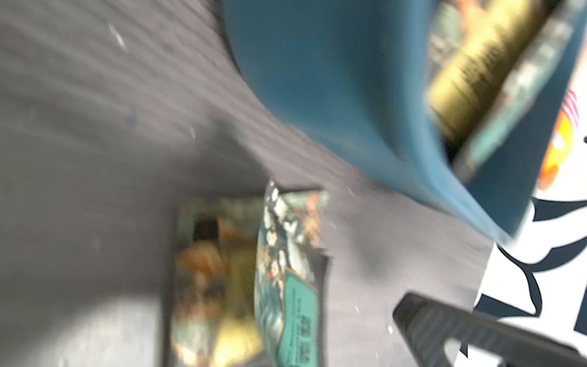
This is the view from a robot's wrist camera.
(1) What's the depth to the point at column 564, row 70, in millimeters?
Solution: 236 millimeters
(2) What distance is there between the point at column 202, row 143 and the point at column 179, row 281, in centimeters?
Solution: 4.3 centimeters
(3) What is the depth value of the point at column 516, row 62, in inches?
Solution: 5.4 inches
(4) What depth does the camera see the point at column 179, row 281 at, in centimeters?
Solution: 10.6 centimeters
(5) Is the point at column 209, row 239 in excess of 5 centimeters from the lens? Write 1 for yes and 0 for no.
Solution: 1
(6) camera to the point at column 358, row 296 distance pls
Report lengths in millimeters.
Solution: 219 millimeters
